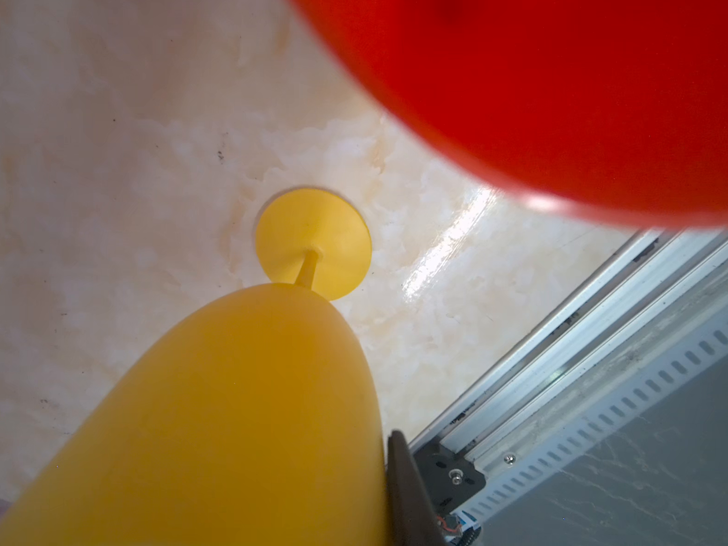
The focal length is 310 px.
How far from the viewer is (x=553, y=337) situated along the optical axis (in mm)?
234

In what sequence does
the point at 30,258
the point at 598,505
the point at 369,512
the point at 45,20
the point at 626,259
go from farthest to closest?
the point at 598,505
the point at 30,258
the point at 626,259
the point at 45,20
the point at 369,512

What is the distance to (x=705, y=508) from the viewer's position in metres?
0.29

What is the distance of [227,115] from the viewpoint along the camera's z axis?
7.02 inches

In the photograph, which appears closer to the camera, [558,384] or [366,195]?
[366,195]

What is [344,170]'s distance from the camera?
0.19m

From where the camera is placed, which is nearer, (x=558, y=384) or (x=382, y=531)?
(x=382, y=531)

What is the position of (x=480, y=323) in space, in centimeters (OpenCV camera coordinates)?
(8.7, 3.5, 22.7)

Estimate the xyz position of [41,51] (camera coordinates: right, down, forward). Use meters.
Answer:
(-0.169, -0.110, 0.171)

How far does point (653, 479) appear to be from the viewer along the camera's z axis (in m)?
0.28

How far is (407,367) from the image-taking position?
247 mm

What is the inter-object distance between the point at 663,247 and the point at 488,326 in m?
0.12

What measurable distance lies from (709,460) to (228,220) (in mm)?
449

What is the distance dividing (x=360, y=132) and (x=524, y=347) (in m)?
0.19

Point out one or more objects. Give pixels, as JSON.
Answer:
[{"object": "yellow wine glass", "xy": [234, 403]}]

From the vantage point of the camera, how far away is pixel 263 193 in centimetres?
19.6

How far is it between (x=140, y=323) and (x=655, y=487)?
47.7cm

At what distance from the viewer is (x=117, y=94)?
0.18 m
